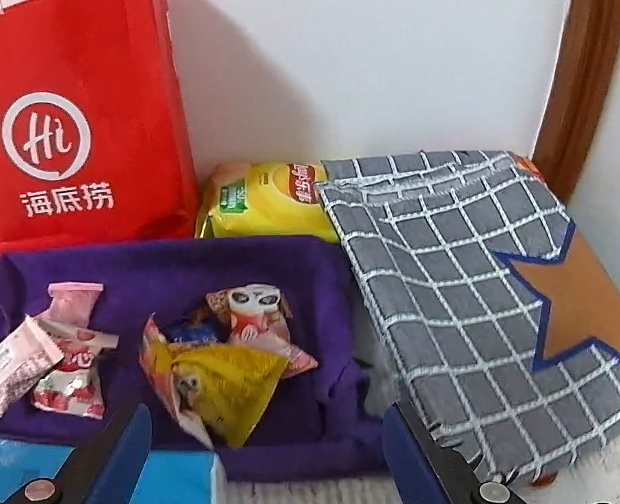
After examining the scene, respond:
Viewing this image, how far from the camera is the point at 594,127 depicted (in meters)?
0.44

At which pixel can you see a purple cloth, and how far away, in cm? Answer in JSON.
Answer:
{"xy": [150, 271], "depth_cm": 37.1}

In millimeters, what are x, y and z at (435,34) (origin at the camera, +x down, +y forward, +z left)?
(-242, 409, -143)

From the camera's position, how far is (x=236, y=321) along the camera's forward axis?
0.28 metres

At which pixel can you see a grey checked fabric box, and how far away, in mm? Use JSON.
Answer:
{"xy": [478, 299], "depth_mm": 345}

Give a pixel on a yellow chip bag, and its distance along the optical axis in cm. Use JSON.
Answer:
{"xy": [266, 200], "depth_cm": 41.0}

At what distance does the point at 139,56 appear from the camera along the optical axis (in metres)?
0.26

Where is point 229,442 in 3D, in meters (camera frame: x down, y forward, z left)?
(0.122, 0.248, 0.051)

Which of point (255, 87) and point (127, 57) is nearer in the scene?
point (127, 57)

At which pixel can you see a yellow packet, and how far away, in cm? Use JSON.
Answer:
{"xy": [232, 381], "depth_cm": 23.9}

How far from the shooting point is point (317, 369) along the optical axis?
28.7cm

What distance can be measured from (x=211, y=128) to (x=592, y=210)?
1.625 feet

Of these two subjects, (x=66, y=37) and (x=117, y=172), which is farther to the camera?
(x=117, y=172)

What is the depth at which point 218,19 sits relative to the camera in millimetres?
363

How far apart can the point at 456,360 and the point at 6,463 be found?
30.5 centimetres

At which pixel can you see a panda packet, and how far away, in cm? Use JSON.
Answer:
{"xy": [255, 312], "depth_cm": 27.8}

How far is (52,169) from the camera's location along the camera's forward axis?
31.0cm

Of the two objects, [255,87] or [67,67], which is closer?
[67,67]

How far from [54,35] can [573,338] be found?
1.571ft

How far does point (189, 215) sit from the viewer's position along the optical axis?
0.38 m

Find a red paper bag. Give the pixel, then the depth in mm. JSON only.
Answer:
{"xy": [54, 128], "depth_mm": 287}

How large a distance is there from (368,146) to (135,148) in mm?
275

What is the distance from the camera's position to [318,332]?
309mm
